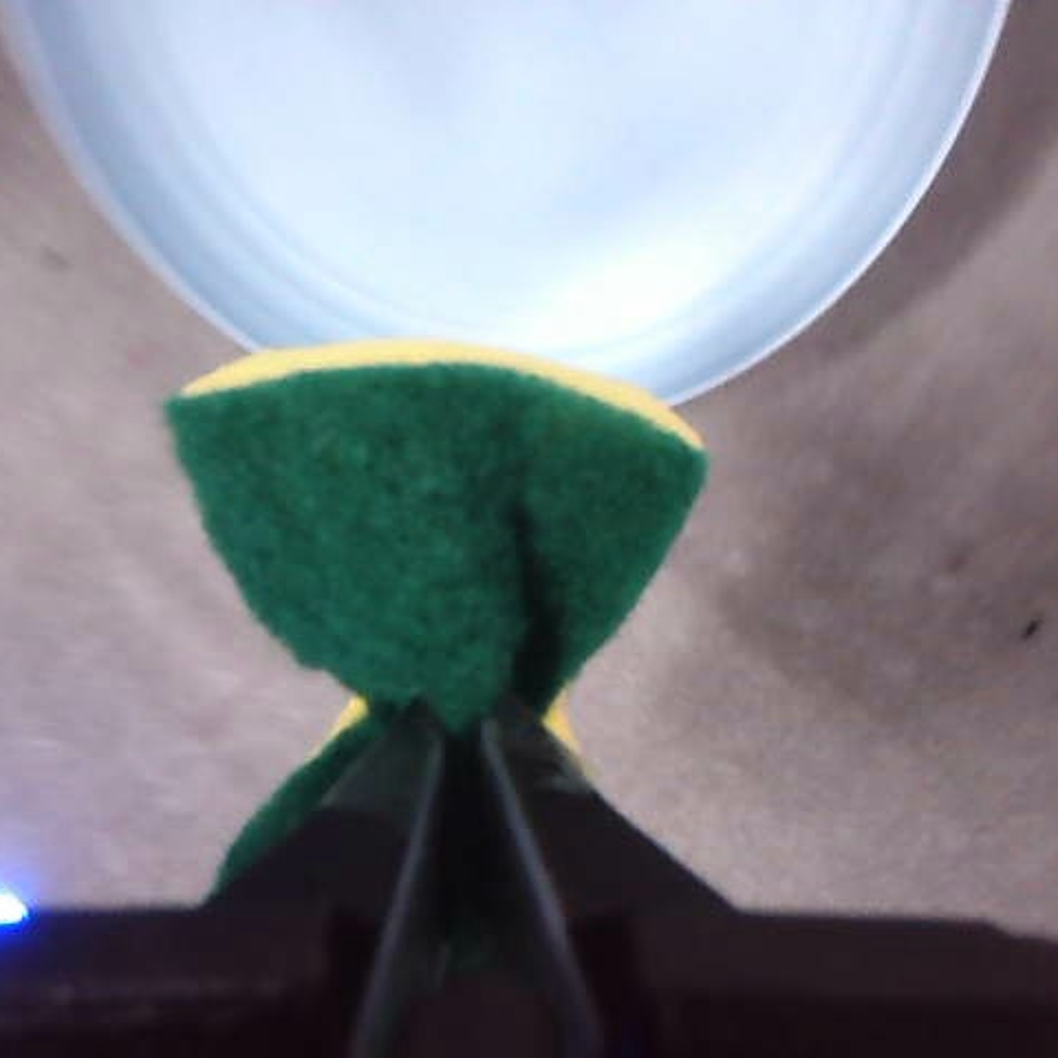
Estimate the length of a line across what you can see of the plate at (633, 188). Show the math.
True size ≈ 22.5 cm
Opposite edges: (100, 200), (918, 200)
Size in pixels = 918 - 100 = 818 px
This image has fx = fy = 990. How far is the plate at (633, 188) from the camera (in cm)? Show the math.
Distance = focal length · true size / size in pixels = 990 · 22.5 / 818 = 27.2 cm
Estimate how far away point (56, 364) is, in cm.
31.2
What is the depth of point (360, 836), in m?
0.091
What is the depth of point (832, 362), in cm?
27.0
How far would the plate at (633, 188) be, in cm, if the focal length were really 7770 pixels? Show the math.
Distance = focal length · true size / size in pixels = 7770 · 22.5 / 818 = 213.7 cm
